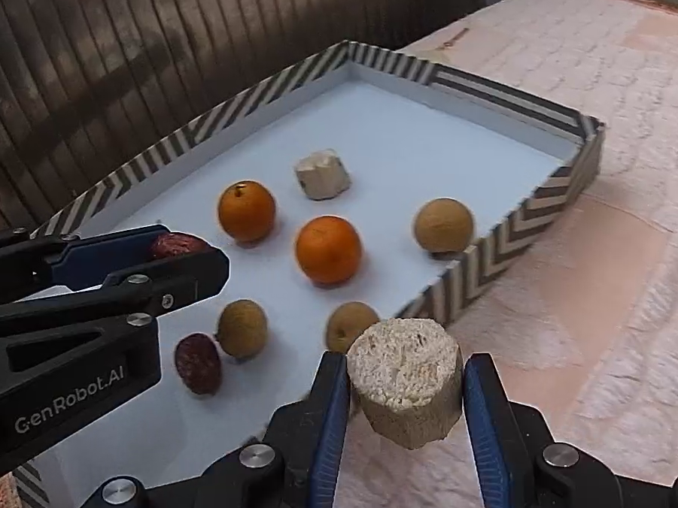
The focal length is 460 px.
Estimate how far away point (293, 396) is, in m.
0.18
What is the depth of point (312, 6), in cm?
47.7
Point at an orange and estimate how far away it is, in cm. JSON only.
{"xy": [329, 243], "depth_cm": 20.4}
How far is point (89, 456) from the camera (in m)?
0.17
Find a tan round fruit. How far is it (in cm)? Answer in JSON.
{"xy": [350, 319], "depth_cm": 17.8}
